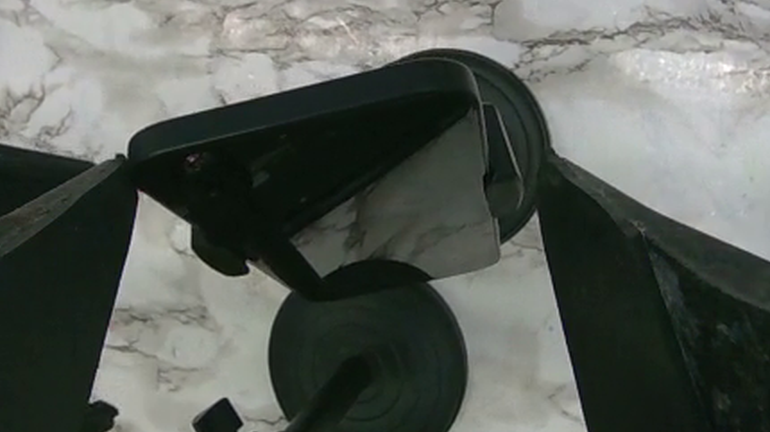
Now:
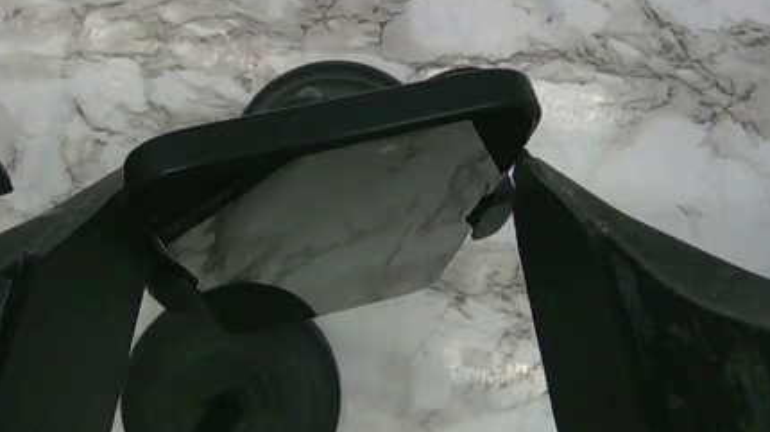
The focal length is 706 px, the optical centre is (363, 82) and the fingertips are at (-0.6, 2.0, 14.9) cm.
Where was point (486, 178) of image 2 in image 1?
[479, 160]
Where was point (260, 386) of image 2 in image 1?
[388, 352]
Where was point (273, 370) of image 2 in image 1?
[399, 338]
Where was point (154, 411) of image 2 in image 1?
[296, 370]
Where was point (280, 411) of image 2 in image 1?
[407, 377]
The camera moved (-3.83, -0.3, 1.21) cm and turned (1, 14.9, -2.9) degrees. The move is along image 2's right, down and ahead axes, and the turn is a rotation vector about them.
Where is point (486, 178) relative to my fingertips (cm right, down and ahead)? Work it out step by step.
Match in image 1: (479, 160)
Lens distortion: small
Corrected for the turn = (479, 160) rotated by (-1, -14.9, 2.9) degrees = (290, 173)
Shift in x = 290 - 486 = -196 px
Pixels from centre = 290 - 363 = -73 px
Depth = (focal length · move right - pixels from centre · move ahead) / shift = (706 · (-3.83) - (-73) · 1.21) / (-196) = (-2703.98 - (-88.33)) / (-196) = -2615.65 / (-196) = 13.3 cm
Right of the camera = (x - centre x) · depth / focal length = (486 - 363) · 13.3 / 706 = 2.3 cm
Down from the camera = (y - centre y) · depth / focal length = (178 - 82) · 13.3 / 706 = 1.8 cm
From the fingertips = (right, down, depth) - fingertips = (2.3, 1.8, 13.3) - (-0.6, 2.0, 14.9) = (2.9, -0.2, -1.6) cm
Between the fingers? maybe
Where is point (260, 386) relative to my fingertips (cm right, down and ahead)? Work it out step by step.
Match in image 1: (388, 352)
Lens distortion: small
Corrected for the turn = (388, 352) rotated by (-1, -14.9, 2.9) degrees = (187, 370)
Shift in x = 187 - 260 = -73 px
Pixels from centre = 187 - 363 = -176 px
Depth = (focal length · move right - pixels from centre · move ahead) / shift = (706 · (-3.83) - (-176) · 1.21) / (-73) = (-2703.98 - (-212.96)) / (-73) = -2491.02 / (-73) = 34.1 cm
Right of the camera = (x - centre x) · depth / focal length = (260 - 363) · 34.1 / 706 = -5.0 cm
Down from the camera = (y - centre y) · depth / focal length = (386 - 82) · 34.1 / 706 = 14.7 cm
From the fingertips = (right, down, depth) - fingertips = (-5.0, 14.7, 34.1) - (-0.6, 2.0, 14.9) = (-4.4, 12.7, 19.2) cm
Between the fingers? no
